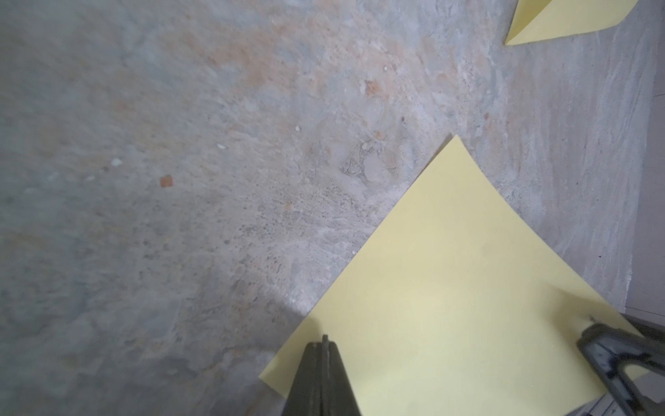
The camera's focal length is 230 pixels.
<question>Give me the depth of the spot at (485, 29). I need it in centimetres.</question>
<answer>Approximately 13.1 centimetres.</answer>
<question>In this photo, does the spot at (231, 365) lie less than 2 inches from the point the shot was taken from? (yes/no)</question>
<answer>No.</answer>
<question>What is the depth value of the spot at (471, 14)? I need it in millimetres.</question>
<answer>Approximately 124 millimetres.</answer>
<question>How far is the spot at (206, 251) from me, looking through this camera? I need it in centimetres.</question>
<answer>Approximately 7.2 centimetres.</answer>
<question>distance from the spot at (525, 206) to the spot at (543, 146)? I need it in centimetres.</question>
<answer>Approximately 4.9 centimetres.</answer>
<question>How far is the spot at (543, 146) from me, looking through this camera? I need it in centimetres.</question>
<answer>Approximately 17.5 centimetres.</answer>
